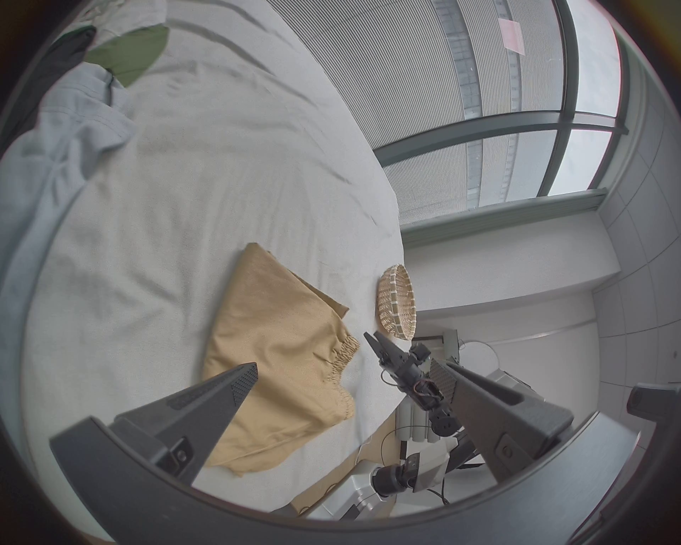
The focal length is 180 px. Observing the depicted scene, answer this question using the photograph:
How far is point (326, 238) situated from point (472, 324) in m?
2.436

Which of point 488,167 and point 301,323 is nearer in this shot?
point 301,323

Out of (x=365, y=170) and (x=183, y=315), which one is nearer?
(x=183, y=315)

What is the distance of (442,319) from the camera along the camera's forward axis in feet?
7.098

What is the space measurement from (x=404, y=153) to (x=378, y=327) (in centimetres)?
116.9

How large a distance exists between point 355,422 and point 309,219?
1.567 feet

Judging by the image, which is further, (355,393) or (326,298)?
(355,393)

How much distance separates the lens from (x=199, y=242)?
168mm

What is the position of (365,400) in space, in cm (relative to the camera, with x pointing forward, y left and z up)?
(42.4, -6.7, -33.8)

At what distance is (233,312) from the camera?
170 millimetres

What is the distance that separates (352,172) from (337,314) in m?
0.497

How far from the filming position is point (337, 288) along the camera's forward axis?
0.399 metres

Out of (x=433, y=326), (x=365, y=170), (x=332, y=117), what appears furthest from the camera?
(x=433, y=326)

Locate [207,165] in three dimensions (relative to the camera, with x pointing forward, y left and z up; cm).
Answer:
(17.7, 16.4, 13.4)

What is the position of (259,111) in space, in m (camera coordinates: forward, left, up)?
(0.246, 0.144, 0.288)

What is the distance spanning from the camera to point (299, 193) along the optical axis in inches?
12.90

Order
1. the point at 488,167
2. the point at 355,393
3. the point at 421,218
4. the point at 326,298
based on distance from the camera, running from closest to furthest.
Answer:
the point at 326,298 < the point at 355,393 < the point at 488,167 < the point at 421,218

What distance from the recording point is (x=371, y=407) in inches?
17.66

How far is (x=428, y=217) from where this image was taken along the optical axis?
5.705ft

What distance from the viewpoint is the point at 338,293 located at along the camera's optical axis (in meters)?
0.398

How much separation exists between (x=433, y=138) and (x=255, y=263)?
1.398 metres

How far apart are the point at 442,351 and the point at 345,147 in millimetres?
2390

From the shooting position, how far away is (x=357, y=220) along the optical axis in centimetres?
56.1
